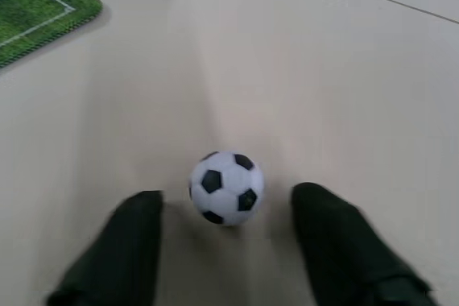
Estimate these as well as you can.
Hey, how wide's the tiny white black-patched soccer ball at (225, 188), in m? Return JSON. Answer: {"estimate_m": 0.021}
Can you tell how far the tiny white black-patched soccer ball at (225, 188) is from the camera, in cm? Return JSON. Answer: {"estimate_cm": 8.7}
